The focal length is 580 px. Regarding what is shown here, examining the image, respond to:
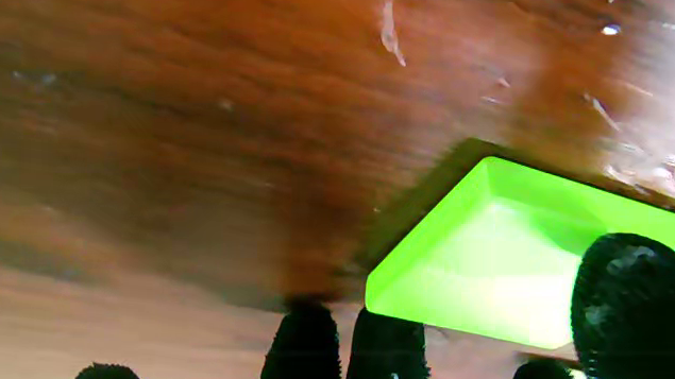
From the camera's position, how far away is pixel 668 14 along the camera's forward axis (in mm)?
68

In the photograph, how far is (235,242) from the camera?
12.3 centimetres

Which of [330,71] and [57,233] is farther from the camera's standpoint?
[57,233]

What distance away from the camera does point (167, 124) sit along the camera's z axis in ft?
0.30

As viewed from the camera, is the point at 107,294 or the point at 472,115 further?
the point at 107,294

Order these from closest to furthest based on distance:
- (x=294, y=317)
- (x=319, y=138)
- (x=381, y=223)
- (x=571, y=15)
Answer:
(x=571, y=15) → (x=319, y=138) → (x=381, y=223) → (x=294, y=317)

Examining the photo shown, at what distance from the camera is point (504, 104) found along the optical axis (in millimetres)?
82

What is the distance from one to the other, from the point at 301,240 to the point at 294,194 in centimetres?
1.8

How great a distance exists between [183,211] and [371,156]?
0.134ft

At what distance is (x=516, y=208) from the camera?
0.09 m

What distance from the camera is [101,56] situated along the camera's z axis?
0.260ft

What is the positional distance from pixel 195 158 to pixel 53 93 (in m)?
0.02

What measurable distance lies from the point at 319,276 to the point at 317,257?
0.01 meters

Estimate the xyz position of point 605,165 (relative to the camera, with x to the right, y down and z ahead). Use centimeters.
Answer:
(4.2, -0.4, 9.1)

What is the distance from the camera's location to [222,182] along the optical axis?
103 millimetres

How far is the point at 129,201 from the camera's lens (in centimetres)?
11.1

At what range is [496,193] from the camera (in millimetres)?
89

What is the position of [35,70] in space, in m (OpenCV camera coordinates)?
(-0.041, -0.016, 0.082)

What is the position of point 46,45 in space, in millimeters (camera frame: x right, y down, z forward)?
(-38, -18, 78)

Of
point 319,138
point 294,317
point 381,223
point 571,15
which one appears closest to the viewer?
point 571,15

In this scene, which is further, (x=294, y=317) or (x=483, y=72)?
(x=294, y=317)

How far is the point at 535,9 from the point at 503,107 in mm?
17
